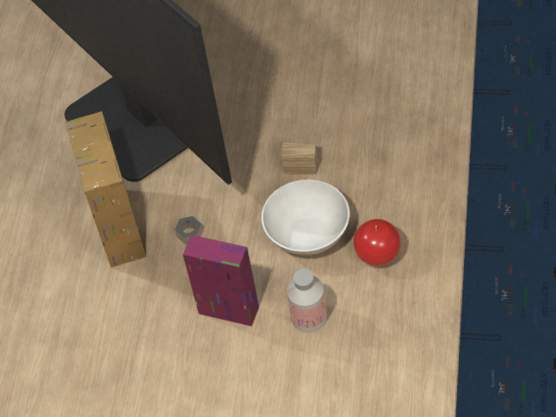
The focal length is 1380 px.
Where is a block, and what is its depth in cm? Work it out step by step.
Position in the image: (300, 158)
Endpoints: (281, 157), (317, 159)
Size in the image = √((317 − 281)² + (159 − 157)²) = 36 px
Real size ≈ 5.9 cm
Depth = focal length × real size ÷ size in the image = 1380 × 5.9 ÷ 36 = 226.2 cm
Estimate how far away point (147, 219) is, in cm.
227.4
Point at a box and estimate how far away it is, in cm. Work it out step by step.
Position in the image: (221, 280)
Endpoints: (187, 273), (254, 287)
Size in the image = √((254 − 187)² + (287 − 273)²) = 68 px
Real size ≈ 10.6 cm
Depth = focal length × real size ÷ size in the image = 1380 × 10.6 ÷ 68 = 215.1 cm
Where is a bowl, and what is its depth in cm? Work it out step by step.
Position in the image: (305, 216)
Endpoints: (261, 217), (348, 217)
Size in the image = 348 − 261 = 87 px
Real size ≈ 13.9 cm
Depth = focal length × real size ÷ size in the image = 1380 × 13.9 ÷ 87 = 220.5 cm
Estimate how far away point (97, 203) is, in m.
2.088
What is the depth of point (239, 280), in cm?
202.8
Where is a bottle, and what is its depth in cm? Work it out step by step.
Position in the image: (307, 301)
Endpoints: (288, 303), (324, 298)
Size in the image = √((324 − 288)² + (303 − 298)²) = 36 px
Real size ≈ 5.5 cm
Depth = focal length × real size ÷ size in the image = 1380 × 5.5 ÷ 36 = 210.8 cm
